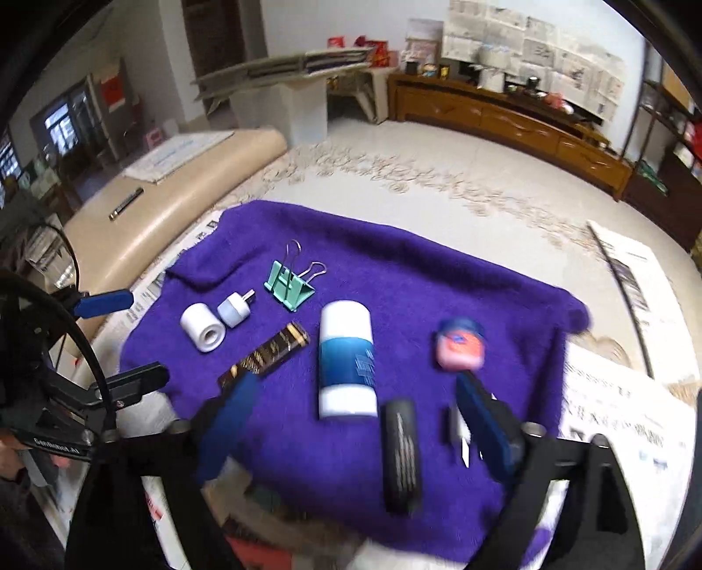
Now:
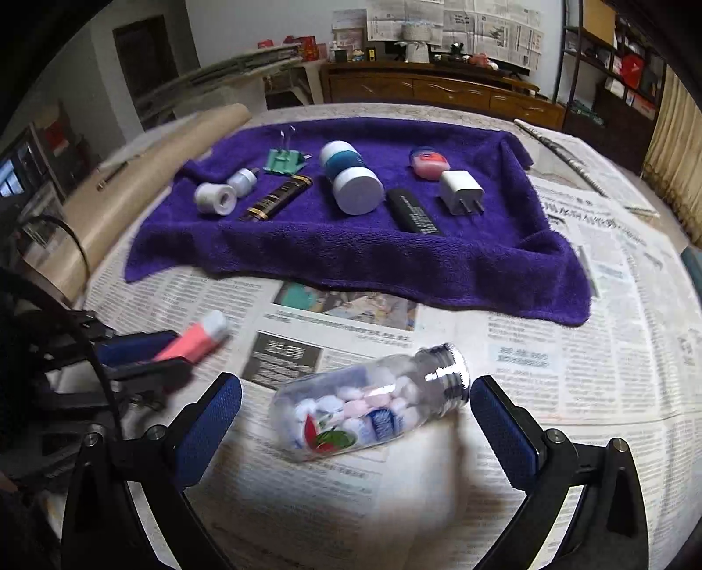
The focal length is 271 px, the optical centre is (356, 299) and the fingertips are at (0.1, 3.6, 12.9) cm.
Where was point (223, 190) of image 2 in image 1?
[209, 328]
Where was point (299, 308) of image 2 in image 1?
[265, 508]
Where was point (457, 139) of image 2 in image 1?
[511, 295]
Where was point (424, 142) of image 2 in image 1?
[468, 288]
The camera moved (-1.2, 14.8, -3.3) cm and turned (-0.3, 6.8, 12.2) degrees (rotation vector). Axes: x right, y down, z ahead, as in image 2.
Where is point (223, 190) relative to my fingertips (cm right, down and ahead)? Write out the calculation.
Same point in image 1: (209, 328)
Lens distortion: too large to triangulate
Estimated depth ≈ 20.8 cm
Right of the camera ≈ -11.9 cm
Down from the camera ≈ -9.8 cm
Offset = (right, down, depth) − fingertips = (-11.9, -9.8, 20.8) − (0.1, 3.6, 12.9) = (-12.0, -13.4, 7.9) cm
Between the fingers? no
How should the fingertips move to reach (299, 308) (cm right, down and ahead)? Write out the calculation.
Same point in image 1: (265, 508)
Lens distortion: too large to triangulate
Estimated depth ≈ 16.1 cm
Right of the camera = (x − centre x) × depth / focal length = (299 − 356) × 16.1 / 271 = -3.4 cm
Down from the camera = (y − centre y) × depth / focal length = (308 − 299) × 16.1 / 271 = 0.5 cm
Offset = (right, down, depth) − fingertips = (-3.4, 0.5, 16.1) − (0.1, 3.6, 12.9) = (-3.5, -3.1, 3.2) cm
Between the fingers? no
